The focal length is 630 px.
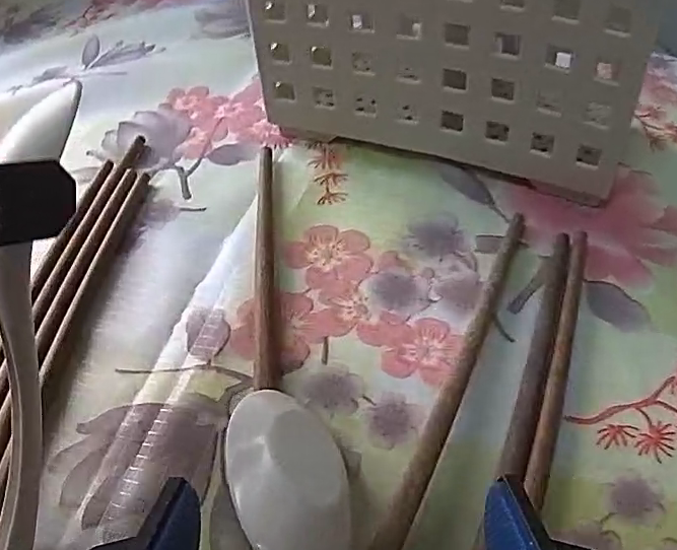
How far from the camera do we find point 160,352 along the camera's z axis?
18.7 centimetres

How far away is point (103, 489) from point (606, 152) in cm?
19.3

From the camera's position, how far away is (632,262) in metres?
0.204

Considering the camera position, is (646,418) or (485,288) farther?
(485,288)

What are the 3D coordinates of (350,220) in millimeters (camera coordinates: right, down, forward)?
(4, -19, 222)

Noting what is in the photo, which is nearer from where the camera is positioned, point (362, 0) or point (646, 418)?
point (646, 418)

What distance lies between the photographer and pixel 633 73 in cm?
17.7

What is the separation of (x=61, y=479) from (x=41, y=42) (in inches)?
12.64

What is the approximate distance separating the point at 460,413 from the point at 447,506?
0.028 m

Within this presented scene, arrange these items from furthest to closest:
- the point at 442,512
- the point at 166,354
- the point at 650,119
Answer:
the point at 650,119 → the point at 166,354 → the point at 442,512

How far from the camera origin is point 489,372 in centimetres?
17.5

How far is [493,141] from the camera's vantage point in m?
0.221

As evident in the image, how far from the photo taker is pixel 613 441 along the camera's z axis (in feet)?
0.517

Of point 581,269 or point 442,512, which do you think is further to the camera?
point 581,269

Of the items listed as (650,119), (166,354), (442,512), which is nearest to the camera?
(442,512)

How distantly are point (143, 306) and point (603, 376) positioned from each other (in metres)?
0.147

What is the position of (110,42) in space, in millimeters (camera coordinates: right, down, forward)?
(-137, -144, 345)

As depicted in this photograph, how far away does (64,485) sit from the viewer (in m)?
0.156

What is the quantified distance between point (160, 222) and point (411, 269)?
0.311ft

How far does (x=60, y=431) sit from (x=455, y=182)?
0.537 feet

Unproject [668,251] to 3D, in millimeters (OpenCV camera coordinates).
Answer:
(120, -11, 207)

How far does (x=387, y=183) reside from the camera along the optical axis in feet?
0.772

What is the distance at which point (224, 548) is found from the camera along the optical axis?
144mm
